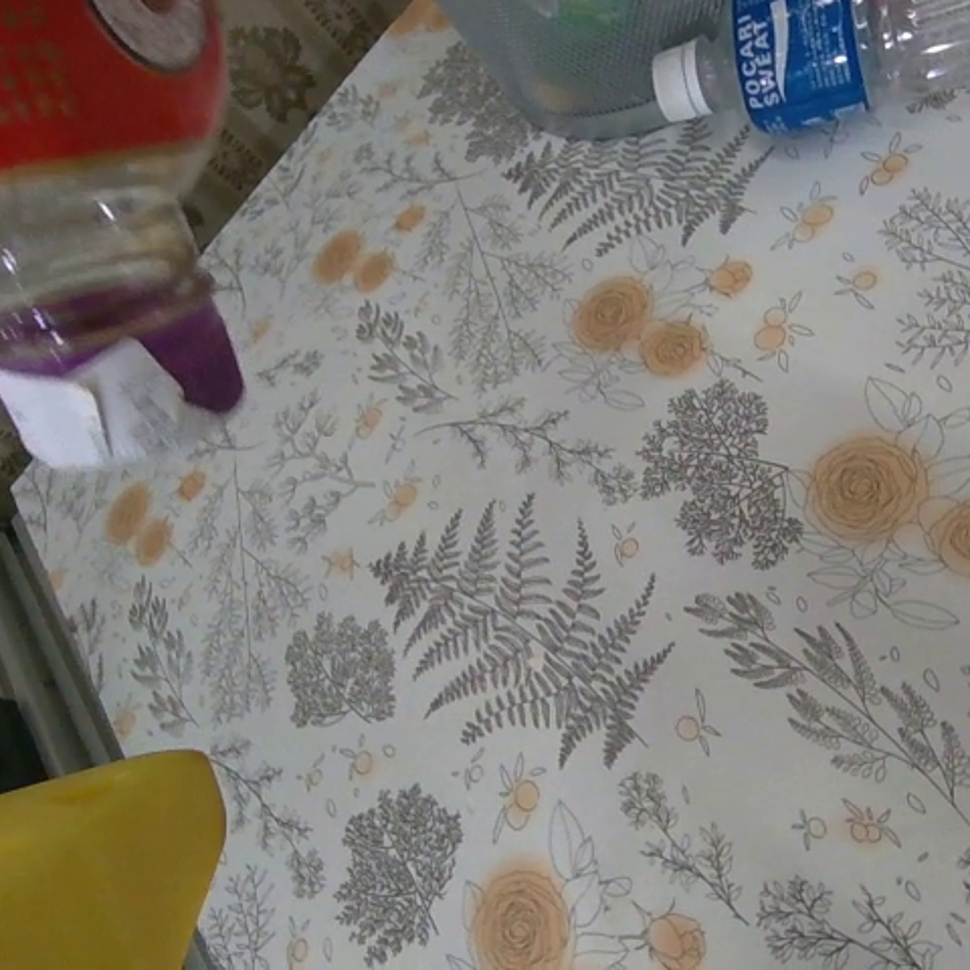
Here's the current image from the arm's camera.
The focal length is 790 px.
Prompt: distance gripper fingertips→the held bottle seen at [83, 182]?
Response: 9.4 centimeters

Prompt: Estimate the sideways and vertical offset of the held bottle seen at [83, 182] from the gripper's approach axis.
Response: left 6.1 centimeters; up 6.5 centimeters

